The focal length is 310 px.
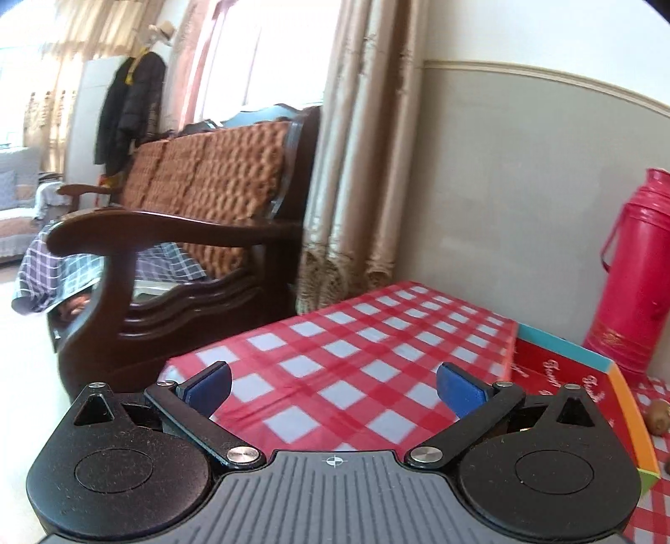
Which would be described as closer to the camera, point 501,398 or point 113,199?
point 501,398

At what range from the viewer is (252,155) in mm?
797

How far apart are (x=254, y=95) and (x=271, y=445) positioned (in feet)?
4.487

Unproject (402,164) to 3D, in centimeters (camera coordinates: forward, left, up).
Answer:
(62.5, -14.7, 26.8)

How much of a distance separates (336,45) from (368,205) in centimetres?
43.2

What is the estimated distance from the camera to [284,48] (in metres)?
0.989

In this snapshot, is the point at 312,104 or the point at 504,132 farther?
the point at 312,104

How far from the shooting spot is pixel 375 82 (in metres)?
0.548

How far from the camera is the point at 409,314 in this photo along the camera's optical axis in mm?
485

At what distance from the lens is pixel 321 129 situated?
0.667 metres

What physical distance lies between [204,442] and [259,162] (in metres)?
0.820

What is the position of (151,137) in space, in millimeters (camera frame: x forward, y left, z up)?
(1492, 1104, 922)

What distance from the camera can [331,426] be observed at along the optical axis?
0.231 meters

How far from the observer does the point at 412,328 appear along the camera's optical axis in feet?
1.428

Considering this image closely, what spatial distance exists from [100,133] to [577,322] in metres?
2.482

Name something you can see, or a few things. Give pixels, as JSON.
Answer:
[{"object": "box", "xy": [628, 402]}]

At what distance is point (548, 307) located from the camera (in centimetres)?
52.3

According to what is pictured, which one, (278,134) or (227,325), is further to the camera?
(278,134)
